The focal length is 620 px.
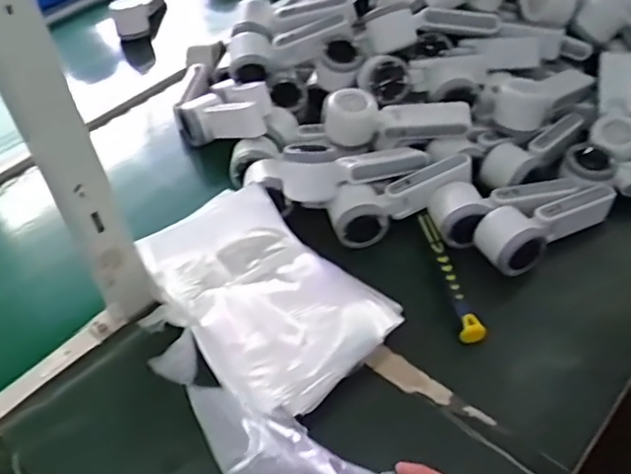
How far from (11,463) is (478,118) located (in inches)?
24.14

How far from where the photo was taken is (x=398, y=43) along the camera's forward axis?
0.826 meters

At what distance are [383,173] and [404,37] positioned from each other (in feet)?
0.730

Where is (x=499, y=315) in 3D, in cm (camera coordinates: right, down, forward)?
(21.0, 8.9, 70.9)

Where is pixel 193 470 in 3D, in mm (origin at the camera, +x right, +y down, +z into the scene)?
(-101, 194, 518)

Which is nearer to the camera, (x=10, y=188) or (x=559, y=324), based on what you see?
(x=559, y=324)

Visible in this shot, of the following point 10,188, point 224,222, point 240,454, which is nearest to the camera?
point 240,454

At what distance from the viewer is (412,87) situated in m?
0.782

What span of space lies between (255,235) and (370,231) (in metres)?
0.132

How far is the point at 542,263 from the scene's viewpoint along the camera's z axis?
0.643 metres

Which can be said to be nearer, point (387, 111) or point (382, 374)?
point (382, 374)

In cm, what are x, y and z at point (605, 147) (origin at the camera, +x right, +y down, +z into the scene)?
(31.7, -9.8, 68.0)

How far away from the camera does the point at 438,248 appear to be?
2.174 ft

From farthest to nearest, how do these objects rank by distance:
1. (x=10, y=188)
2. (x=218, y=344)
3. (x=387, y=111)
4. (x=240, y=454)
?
(x=10, y=188)
(x=387, y=111)
(x=218, y=344)
(x=240, y=454)

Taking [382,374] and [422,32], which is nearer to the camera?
[382,374]

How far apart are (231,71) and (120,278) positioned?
357 millimetres

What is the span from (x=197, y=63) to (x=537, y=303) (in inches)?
22.41

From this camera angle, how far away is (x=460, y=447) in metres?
0.548

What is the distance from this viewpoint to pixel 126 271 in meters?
0.598

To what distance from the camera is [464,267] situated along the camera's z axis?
0.689 metres

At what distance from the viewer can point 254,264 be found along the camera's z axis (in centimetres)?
61.3

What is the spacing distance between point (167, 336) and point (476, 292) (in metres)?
0.343

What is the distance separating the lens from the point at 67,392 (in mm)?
569
